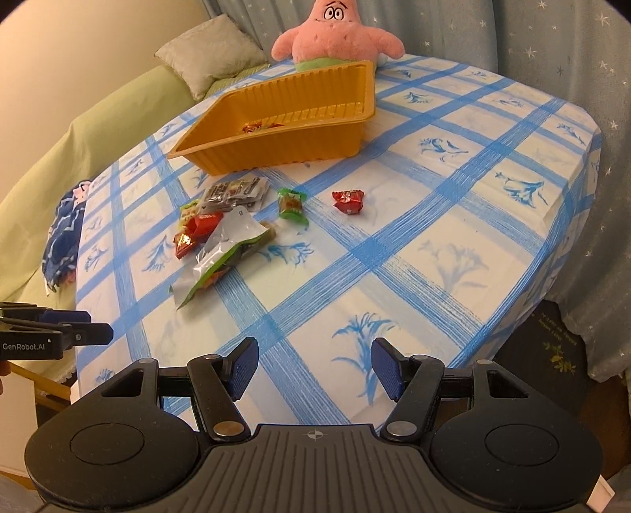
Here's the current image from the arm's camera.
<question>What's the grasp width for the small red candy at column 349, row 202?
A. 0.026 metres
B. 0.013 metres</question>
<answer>A</answer>
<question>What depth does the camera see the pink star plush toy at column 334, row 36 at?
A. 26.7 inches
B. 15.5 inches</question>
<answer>B</answer>
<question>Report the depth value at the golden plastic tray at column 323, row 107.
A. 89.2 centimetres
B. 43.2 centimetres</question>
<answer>B</answer>
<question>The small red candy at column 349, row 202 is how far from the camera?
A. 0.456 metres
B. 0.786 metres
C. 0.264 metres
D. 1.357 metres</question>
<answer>C</answer>
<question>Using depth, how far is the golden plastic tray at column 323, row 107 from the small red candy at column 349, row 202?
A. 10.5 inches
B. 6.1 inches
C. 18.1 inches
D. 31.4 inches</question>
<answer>A</answer>
